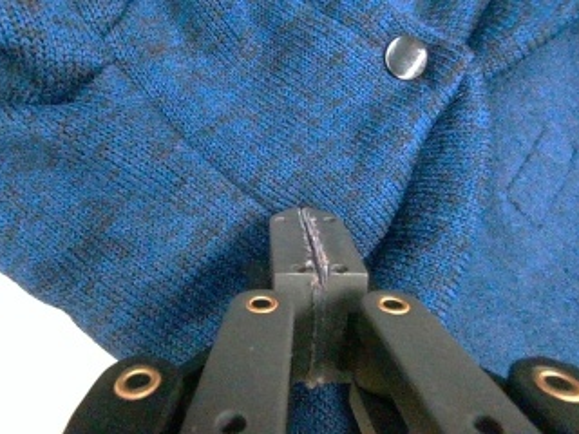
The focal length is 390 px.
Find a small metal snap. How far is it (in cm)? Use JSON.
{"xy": [408, 49], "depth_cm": 12.8}
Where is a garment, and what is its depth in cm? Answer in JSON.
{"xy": [109, 129], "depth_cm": 10.9}
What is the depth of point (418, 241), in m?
0.114
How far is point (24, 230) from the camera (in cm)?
10.2
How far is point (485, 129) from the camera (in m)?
0.126
